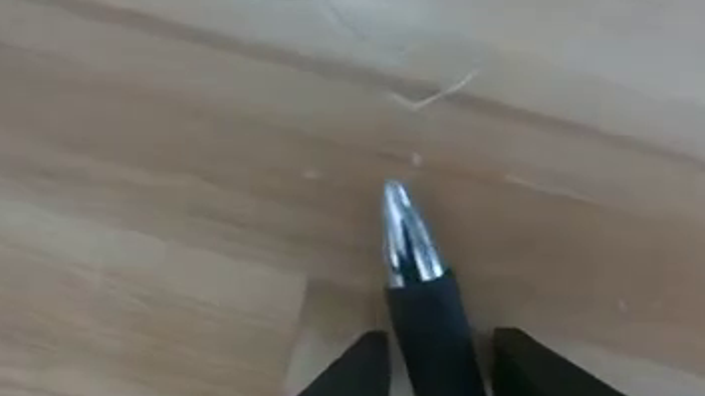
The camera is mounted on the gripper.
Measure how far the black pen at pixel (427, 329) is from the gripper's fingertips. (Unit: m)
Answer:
0.009 m
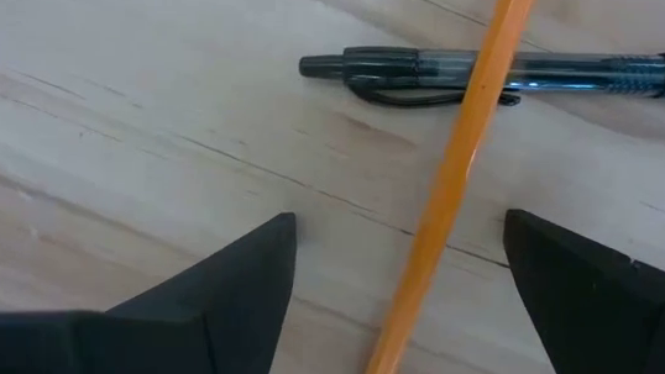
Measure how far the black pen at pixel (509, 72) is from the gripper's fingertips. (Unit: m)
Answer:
0.048 m
